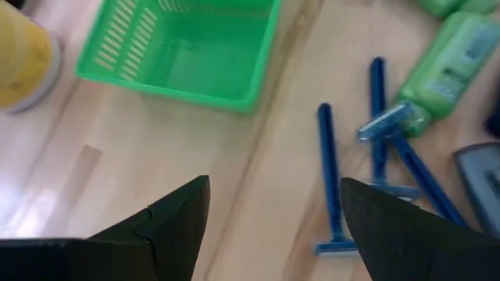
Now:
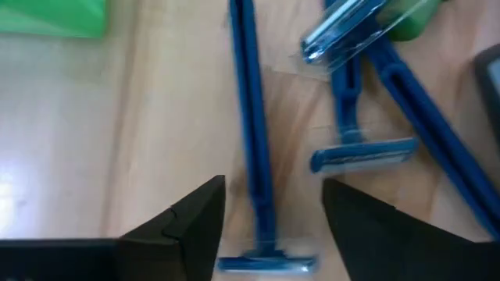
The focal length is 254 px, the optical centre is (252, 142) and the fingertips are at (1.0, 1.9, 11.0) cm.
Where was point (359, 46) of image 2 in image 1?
[388, 137]
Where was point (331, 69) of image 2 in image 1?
[373, 146]
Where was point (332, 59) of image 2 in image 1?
[373, 141]
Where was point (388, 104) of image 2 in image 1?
[404, 169]
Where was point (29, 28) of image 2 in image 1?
[211, 104]
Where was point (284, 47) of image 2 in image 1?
[347, 132]
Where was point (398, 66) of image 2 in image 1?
[408, 149]
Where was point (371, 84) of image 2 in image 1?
[395, 158]
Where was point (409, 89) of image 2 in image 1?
[414, 161]
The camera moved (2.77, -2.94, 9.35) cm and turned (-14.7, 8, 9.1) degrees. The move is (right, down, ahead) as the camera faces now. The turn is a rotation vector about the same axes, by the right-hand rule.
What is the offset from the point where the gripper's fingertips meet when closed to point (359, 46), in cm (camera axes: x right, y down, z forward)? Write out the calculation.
Same point in image 1: (388, 137)
Lens distortion: small, but the point shifts too little to triangulate reliably
Estimated depth ≈ 9.2 cm
Right of the camera = (x − centre x) × depth / focal length = (359 − 252) × 9.2 / 254 = 3.9 cm
Down from the camera = (y − centre y) × depth / focal length = (46 − 142) × 9.2 / 254 = -3.5 cm
From the fingertips = (right, down, depth) − fingertips = (3.9, -3.5, 9.2) − (1.0, 1.9, 11.0) = (2.9, -5.4, -1.8) cm
Between the fingers? no
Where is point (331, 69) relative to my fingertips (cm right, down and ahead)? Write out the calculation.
Same point in image 1: (373, 146)
Lens distortion: small
Corrected for the turn = (373, 146) rotated by (14.7, -8, -9.1) degrees = (330, 65)
Parallax in y = 65 − 69 = -4 px, too small to triangulate
Estimated depth ≈ 9.9 cm
Right of the camera = (x − centre x) × depth / focal length = (331 − 252) × 9.9 / 254 = 3.1 cm
Down from the camera = (y − centre y) × depth / focal length = (69 − 142) × 9.9 / 254 = -2.8 cm
From the fingertips = (right, down, depth) − fingertips = (3.1, -2.8, 9.9) − (1.0, 1.9, 11.0) = (2.1, -4.7, -1.1) cm
Between the fingers? no
